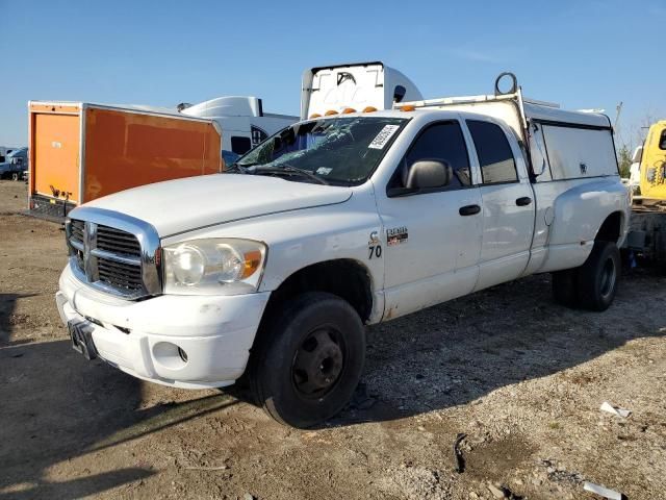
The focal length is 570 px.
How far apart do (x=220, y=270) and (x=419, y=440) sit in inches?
60.6

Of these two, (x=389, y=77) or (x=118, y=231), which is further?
(x=389, y=77)

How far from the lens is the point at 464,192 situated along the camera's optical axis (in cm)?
418

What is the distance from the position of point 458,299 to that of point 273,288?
3.85 metres

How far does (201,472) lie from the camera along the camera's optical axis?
291 cm

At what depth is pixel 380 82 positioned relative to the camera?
9219 mm

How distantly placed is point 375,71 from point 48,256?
5836mm

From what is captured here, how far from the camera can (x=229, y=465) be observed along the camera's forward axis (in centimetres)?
298

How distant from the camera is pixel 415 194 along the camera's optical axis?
12.4ft

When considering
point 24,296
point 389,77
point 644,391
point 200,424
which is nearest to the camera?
point 200,424

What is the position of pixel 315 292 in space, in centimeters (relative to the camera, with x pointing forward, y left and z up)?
(333, 10, -25)

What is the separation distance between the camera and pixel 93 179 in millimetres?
9086

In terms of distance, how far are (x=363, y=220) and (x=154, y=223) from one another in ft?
3.99

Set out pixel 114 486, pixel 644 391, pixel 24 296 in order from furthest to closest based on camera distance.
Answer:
pixel 24 296, pixel 644 391, pixel 114 486

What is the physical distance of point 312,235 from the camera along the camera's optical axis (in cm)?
314

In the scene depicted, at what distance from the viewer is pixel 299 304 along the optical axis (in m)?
3.18

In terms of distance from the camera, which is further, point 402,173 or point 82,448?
point 402,173

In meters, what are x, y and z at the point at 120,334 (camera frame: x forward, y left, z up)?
(2.96, 1.11, -0.44)

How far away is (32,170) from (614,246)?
9.44 metres

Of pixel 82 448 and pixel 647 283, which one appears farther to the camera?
pixel 647 283

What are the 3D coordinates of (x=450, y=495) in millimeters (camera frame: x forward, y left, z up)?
(2799, -578, -1210)

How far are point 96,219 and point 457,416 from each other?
2.50 m

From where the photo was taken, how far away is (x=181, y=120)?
1012 cm
